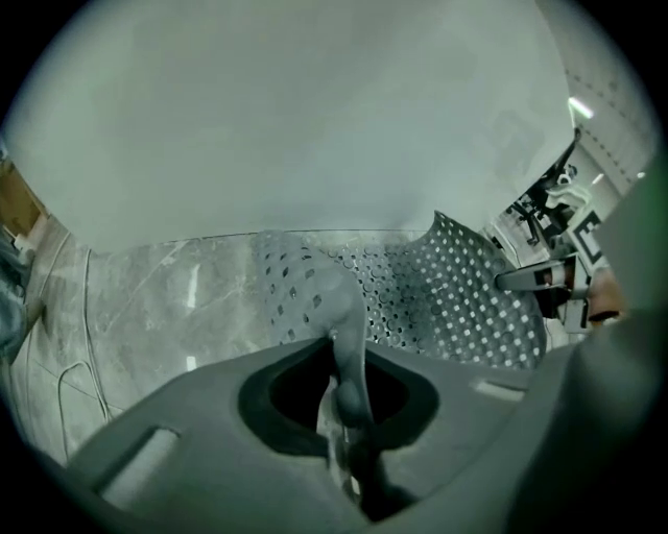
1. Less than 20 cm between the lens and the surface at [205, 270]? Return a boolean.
false
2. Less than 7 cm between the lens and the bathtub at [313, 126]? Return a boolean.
false
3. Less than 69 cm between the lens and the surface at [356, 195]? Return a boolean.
true
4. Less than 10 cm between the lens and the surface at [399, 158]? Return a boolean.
false
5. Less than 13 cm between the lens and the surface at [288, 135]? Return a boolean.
false
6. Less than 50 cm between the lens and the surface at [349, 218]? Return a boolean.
true
